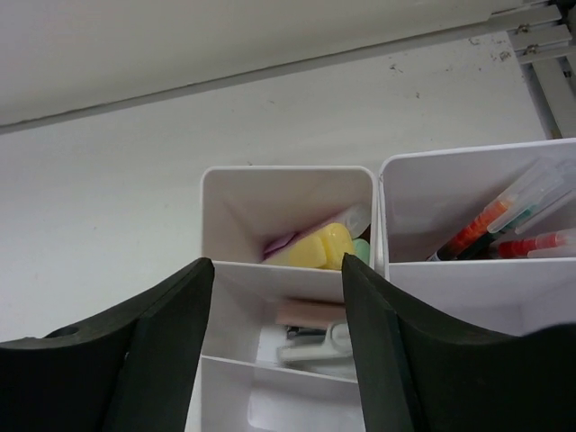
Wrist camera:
Depth to pixel (350, 310), please. Answer: The camera's distance to pixel (350, 310) comes out to 0.13 m.
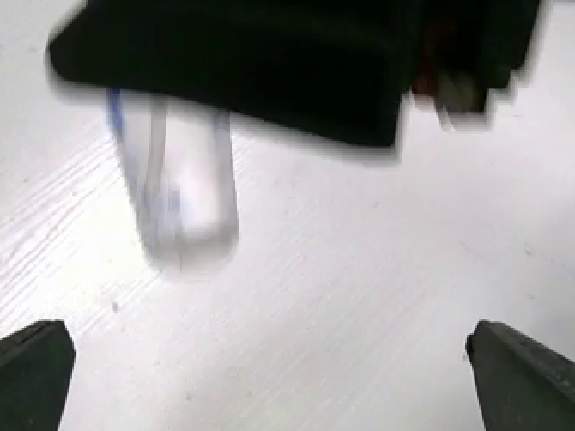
Depth to pixel (381, 356), please. Answer: The camera's distance to pixel (381, 356) comes out to 0.39 m.
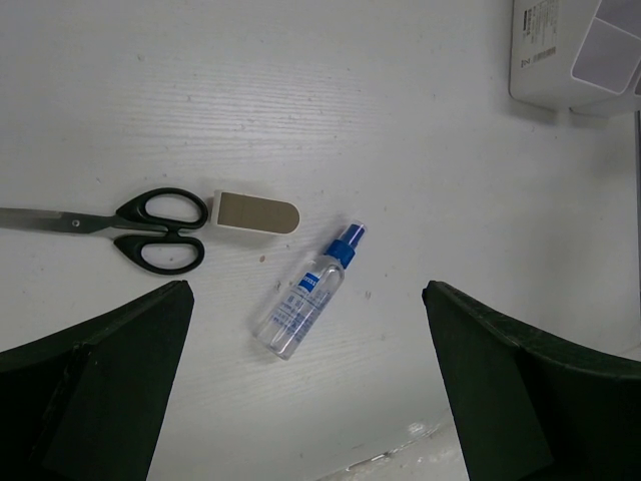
Depth to pixel (85, 216), please. Answer: The camera's distance to pixel (85, 216) comes out to 0.27 m.
